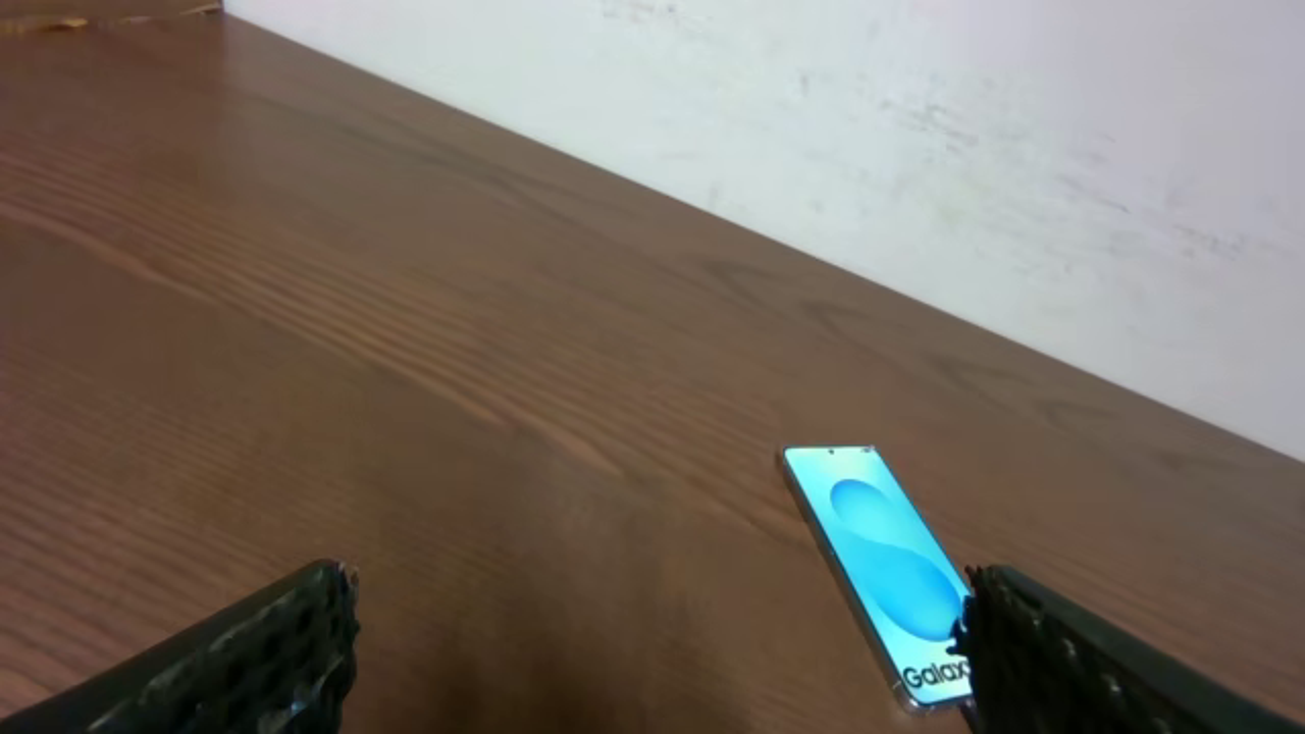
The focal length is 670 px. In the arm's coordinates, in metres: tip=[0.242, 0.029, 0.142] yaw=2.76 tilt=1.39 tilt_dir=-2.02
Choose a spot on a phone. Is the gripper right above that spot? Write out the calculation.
Phone: at (904, 588)
Spot straight below the gripper: below the picture
Offset right in the picture ≈ 0.176 m
Offset up in the picture ≈ 0.134 m
Picture right, in the arm's axes = (cos(yaw), sin(yaw)) = (cos(2.76), sin(2.76)) = (-0.928, 0.372)
Picture up, in the arm's axes = (-sin(yaw), cos(yaw)) = (-0.372, -0.928)
Move = offset right × picture right + offset up × picture up = 0.176 × (-0.928, 0.372) + 0.134 × (-0.372, -0.928) = (-0.213, -0.059) m
Goal = tip + move = (0.242, 0.029) + (-0.213, -0.059) = (0.029, -0.030) m
Length of the move = √((-0.213)² + (-0.059)²) = 0.221 m
Lined up (within 0.02 m)? 0.221 ≥ 0.02, so no
